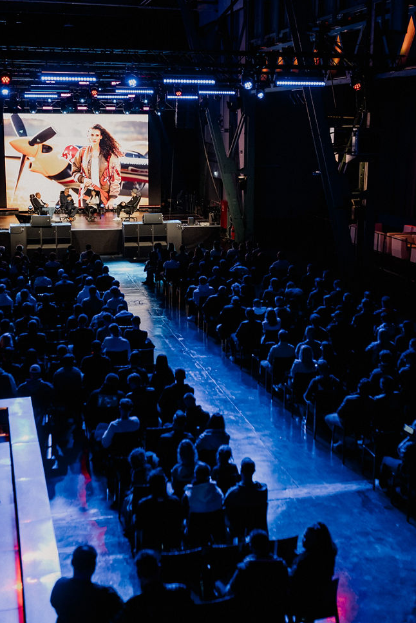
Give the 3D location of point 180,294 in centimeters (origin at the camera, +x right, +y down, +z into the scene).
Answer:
(-65, -41, 1625)

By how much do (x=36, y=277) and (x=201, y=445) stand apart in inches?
344

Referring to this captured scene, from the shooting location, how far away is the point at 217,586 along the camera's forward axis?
5481 millimetres

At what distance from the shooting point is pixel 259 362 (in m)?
11.2

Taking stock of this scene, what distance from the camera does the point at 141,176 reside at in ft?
89.4

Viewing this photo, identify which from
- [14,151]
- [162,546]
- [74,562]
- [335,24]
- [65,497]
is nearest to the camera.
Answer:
[74,562]

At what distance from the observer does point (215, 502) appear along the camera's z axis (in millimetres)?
5958

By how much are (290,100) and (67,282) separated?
479 inches

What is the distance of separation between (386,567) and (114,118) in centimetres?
2268

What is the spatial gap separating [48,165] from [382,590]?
75.7ft

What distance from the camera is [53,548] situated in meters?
4.96

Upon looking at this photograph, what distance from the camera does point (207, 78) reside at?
1537cm

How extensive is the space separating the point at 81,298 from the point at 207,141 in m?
16.6

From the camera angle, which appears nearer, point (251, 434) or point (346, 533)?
point (346, 533)

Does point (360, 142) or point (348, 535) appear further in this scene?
point (360, 142)

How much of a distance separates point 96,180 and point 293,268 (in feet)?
46.6

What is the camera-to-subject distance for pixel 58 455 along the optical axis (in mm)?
8558

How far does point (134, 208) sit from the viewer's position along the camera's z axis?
2572 centimetres

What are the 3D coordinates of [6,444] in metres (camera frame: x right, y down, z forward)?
(-2.15, 1.41, 7.29)

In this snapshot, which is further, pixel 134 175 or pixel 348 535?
pixel 134 175

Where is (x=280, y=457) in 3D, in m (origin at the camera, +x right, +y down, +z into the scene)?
(0.90, 1.81, 8.61)

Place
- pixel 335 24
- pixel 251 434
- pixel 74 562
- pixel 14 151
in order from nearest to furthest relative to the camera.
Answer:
1. pixel 74 562
2. pixel 251 434
3. pixel 335 24
4. pixel 14 151

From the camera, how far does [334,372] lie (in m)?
9.98
